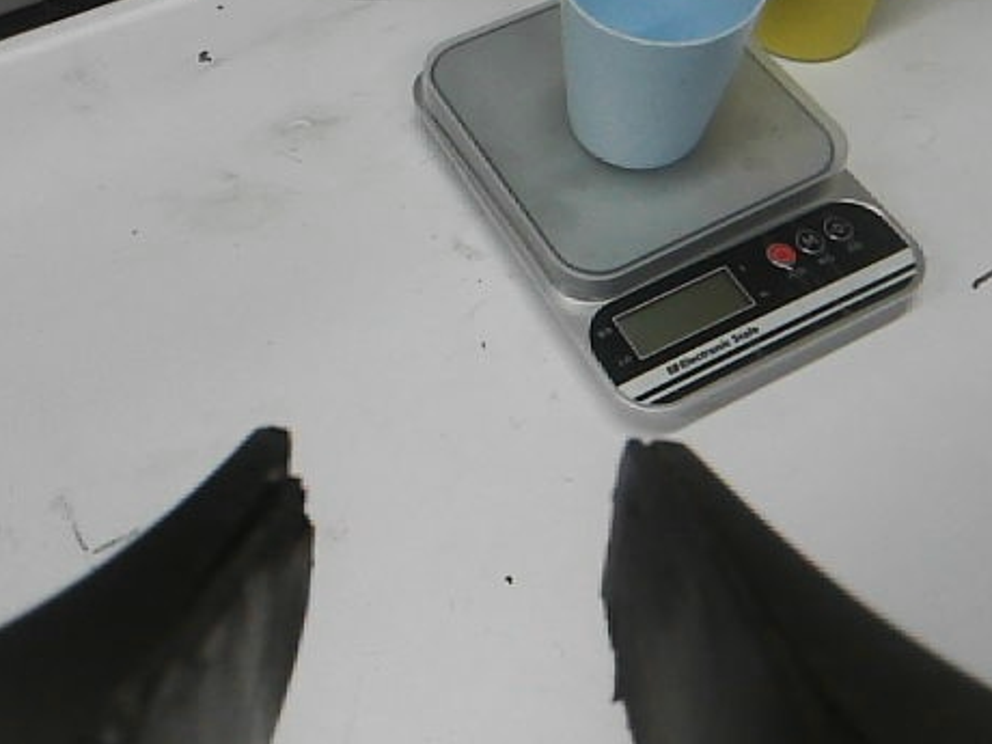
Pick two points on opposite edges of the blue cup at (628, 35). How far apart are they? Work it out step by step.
Physical size ≈ 6.5 cm
Opposite edges: (563, 35), (747, 35)
Apparent size = 747 − 563 = 184 px
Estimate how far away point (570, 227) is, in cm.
42.2
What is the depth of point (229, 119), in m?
0.505
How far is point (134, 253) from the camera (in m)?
0.460
